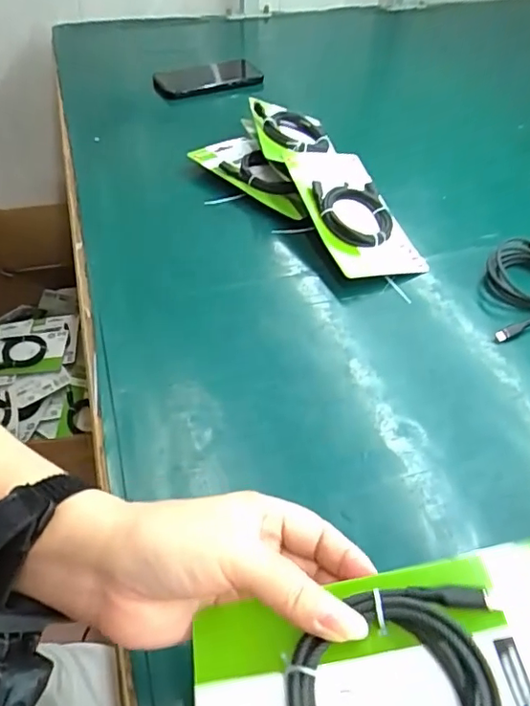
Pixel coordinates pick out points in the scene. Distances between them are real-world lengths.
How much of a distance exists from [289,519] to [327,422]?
15.7 centimetres

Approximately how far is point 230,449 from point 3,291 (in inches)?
39.76

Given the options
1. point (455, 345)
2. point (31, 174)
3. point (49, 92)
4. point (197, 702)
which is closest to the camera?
point (197, 702)

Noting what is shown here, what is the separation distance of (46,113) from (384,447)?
1059 mm

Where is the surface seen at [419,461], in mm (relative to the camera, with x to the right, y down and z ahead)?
(113, 79, 399)

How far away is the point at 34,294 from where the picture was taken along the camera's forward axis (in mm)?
1243

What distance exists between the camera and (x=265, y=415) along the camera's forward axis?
1.405 ft

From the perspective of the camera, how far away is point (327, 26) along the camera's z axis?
1162 millimetres

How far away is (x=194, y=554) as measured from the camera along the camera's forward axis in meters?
0.229

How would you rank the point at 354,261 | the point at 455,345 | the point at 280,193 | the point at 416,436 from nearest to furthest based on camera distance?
the point at 416,436 → the point at 455,345 → the point at 354,261 → the point at 280,193

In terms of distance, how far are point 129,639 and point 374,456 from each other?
0.221 metres

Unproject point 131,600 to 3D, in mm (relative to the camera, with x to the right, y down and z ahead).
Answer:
(-57, 105, 231)

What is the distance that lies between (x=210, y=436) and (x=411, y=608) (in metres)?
0.222

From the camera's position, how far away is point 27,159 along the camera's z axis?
3.985ft

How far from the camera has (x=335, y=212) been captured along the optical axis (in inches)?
22.59

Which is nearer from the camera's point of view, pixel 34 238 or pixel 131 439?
pixel 131 439

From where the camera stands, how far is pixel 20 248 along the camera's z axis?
116.8cm

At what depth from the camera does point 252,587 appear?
0.228 metres

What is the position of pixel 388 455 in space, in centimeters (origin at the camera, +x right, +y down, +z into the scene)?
(9.2, 7.6, 40.3)

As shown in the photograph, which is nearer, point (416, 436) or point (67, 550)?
point (67, 550)

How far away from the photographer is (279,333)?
0.476m

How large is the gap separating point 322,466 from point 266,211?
1.057ft
